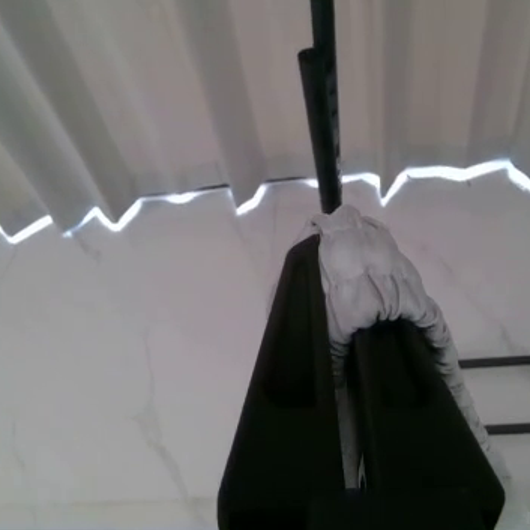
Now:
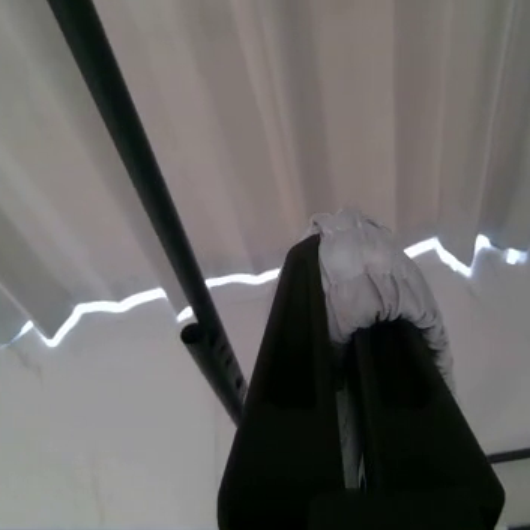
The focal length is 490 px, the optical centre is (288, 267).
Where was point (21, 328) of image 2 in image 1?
[86, 214]
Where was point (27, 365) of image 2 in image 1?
[87, 250]
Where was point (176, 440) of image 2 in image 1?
[231, 323]
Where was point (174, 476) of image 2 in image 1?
[228, 354]
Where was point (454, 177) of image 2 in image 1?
out of view
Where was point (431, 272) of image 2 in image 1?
[499, 190]
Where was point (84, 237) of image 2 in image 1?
[156, 122]
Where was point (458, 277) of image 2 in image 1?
[528, 197]
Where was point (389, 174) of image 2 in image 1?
[469, 75]
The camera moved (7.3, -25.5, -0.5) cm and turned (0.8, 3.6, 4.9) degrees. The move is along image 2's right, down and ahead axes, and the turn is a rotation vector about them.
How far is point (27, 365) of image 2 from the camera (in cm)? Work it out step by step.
Match in image 1: (87, 250)
Lens distortion: small
Corrected for the turn = (87, 250) rotated by (-0.8, -3.6, -4.9) degrees = (50, 276)
Parallax in y = 276 - 365 = -89 px
Pixels from centre = 276 - 267 = 9 px
Depth = (focal length * move down - pixels from centre * move ahead) / parallax = (490 * (-25.5) - 9 * (-0.5)) / (-89) = (-12495 - (-4.5)) / (-89) = -12490.5 / (-89) = 140.3 cm
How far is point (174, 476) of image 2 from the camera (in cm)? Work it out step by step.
Match in image 1: (228, 354)
Lens distortion: small
Corrected for the turn = (228, 354) rotated by (-0.8, -3.6, -4.9) degrees = (204, 368)
Parallax in y = 368 - 476 = -108 px
Pixels from centre = 368 - 267 = 101 px
Depth = (focal length * move down - pixels from centre * move ahead) / parallax = (490 * (-25.5) - 101 * (-0.5)) / (-108) = (-12495 - (-50.5)) / (-108) = -12444.5 / (-108) = 115.2 cm
